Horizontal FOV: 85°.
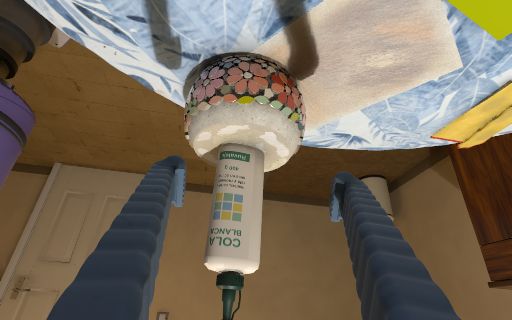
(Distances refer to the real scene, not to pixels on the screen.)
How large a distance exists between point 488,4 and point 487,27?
34 mm

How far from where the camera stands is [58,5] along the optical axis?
37.6 cm

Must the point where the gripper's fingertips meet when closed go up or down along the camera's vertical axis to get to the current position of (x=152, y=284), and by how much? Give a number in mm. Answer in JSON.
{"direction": "down", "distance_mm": 25}

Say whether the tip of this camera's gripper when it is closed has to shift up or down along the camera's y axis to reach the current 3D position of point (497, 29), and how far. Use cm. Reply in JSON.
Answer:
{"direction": "up", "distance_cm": 18.8}

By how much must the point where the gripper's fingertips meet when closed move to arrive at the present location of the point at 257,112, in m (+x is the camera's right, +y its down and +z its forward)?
(0.000, -0.092, 0.081)

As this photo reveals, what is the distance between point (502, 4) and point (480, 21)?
0.02m

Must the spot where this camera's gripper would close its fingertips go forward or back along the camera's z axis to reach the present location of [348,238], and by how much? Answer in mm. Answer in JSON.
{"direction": "back", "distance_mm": 102}

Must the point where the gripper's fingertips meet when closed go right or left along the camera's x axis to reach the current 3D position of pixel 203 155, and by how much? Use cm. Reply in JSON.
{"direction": "left", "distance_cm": 8.9}

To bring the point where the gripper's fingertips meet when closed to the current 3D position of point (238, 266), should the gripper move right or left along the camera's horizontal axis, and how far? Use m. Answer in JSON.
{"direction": "left", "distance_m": 0.024}

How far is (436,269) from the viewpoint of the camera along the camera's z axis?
1884 mm

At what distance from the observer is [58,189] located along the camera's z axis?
239.8 centimetres

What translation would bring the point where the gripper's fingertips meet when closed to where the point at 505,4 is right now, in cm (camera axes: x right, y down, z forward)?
(28.0, -20.4, 1.8)

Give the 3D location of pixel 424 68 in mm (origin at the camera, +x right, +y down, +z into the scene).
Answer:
(260, -141, 434)

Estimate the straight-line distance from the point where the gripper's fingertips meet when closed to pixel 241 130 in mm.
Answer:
120

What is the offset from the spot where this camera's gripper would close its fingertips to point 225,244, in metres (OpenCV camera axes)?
(-0.040, 0.077, 0.048)

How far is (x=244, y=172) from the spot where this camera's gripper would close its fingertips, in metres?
0.10

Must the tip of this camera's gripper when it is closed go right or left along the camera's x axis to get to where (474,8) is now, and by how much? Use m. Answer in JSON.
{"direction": "right", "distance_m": 0.249}

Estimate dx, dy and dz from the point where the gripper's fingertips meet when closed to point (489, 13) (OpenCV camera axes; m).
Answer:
(0.270, -0.199, 0.027)

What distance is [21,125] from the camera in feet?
2.04

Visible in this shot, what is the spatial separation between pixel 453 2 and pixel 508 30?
0.09 meters
